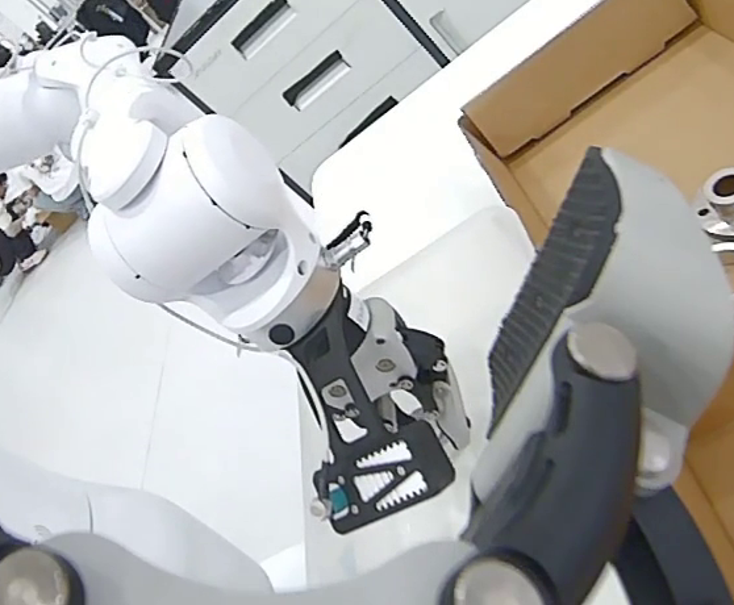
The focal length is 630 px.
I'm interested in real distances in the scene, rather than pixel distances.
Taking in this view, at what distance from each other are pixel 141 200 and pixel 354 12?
2.412ft

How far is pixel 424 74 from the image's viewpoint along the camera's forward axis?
1030 mm

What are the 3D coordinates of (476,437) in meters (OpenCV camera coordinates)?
(0.069, 0.091, 0.478)

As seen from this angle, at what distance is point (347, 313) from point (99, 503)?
0.888 ft

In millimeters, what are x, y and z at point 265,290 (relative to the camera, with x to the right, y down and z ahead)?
(-63, -7, 365)

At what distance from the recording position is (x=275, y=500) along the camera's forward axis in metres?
1.700

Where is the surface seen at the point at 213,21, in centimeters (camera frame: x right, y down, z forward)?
(-24.7, -43.3, 90.9)

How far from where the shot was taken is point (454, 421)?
1.497 ft

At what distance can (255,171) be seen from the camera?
0.330 metres

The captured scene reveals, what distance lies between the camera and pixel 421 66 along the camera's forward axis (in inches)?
40.11

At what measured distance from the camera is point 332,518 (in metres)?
0.352

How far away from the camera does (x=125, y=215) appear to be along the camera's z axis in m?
0.327

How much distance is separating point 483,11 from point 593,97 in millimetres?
483

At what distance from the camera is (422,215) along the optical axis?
2.190 feet

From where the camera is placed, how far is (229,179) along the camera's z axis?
315mm

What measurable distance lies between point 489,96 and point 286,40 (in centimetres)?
50.1
